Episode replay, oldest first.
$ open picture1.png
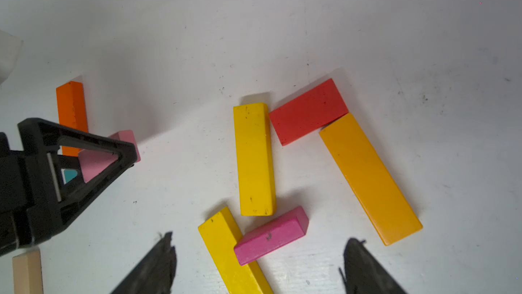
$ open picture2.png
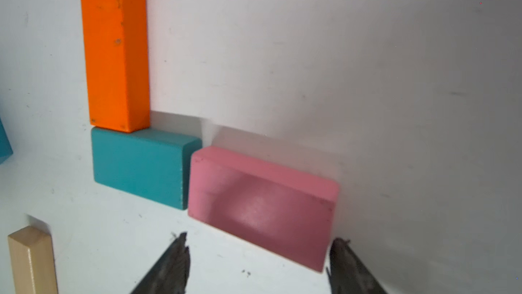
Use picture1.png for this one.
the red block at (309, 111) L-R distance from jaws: Right 4.1 cm
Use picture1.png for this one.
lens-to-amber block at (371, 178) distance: 18.4 cm
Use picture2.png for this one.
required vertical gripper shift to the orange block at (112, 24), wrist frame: Up 7.2 cm
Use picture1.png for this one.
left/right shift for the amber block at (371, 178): Right 8.4 cm
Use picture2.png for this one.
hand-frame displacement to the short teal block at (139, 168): Left 5.8 cm, up 1.5 cm, forward 2.9 cm
